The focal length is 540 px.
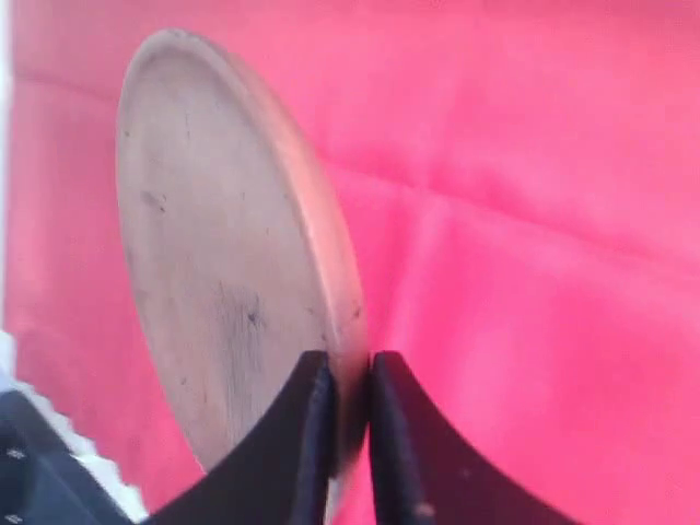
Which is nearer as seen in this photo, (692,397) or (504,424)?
(692,397)

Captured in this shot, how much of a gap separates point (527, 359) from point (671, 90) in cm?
11.2

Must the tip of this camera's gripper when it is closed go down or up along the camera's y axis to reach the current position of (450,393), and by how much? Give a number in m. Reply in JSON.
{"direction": "down", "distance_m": 0.035}

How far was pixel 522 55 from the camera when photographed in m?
0.21

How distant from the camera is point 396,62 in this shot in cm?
25.3

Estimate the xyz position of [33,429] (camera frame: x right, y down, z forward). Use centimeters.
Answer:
(-30.9, 18.6, 53.6)

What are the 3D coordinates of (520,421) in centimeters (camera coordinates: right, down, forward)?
(7.1, 7.5, 22.4)

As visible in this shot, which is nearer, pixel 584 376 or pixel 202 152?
pixel 202 152

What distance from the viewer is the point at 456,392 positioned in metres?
0.24

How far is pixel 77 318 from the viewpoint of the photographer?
466 millimetres

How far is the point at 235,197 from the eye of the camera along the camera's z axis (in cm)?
15.2

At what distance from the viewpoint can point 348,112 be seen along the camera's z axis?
273mm

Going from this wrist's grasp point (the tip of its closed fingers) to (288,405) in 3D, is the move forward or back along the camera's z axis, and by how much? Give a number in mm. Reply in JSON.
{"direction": "back", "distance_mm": 29}

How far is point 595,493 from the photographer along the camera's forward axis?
0.680 feet

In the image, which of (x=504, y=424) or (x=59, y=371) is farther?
(x=59, y=371)

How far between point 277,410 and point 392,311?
17.4 centimetres

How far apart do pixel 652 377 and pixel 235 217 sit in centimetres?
15.5

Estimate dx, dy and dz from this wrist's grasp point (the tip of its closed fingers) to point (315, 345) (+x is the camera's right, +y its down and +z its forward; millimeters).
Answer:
(-9, -8, 11)

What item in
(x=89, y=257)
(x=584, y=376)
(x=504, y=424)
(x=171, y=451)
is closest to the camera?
(x=584, y=376)

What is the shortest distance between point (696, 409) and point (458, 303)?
0.304 ft

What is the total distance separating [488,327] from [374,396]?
142 millimetres

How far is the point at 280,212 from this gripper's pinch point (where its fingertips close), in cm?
4.6

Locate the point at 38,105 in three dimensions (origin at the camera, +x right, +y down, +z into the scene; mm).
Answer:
(-274, -120, 483)

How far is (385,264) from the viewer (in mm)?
262

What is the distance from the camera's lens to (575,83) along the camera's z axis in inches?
8.02

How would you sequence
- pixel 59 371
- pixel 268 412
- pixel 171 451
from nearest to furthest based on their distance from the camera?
pixel 268 412 → pixel 171 451 → pixel 59 371
